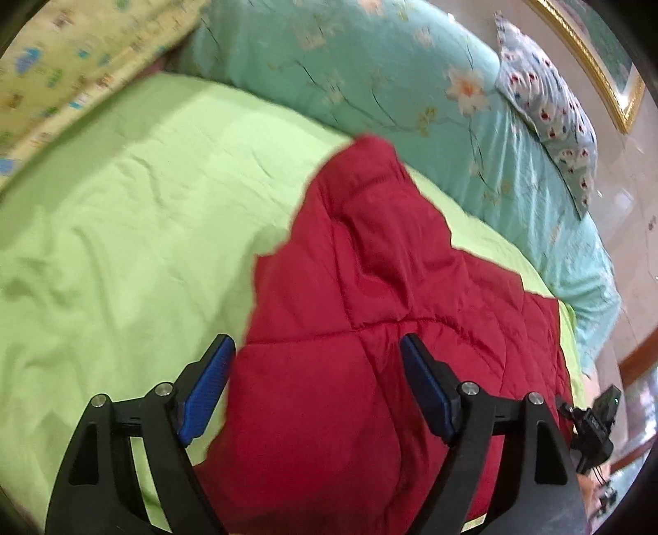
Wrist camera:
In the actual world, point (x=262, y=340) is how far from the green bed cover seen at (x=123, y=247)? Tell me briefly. I get 167 millimeters.
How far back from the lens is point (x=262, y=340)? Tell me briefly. Roughly 116 millimeters from the viewpoint.
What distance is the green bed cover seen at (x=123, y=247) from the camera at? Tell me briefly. The camera is 177 millimeters from the green bed cover seen at (x=123, y=247).
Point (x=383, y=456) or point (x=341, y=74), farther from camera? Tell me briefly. Looks like point (x=341, y=74).
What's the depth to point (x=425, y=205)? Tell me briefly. I'd estimate 180 millimeters.
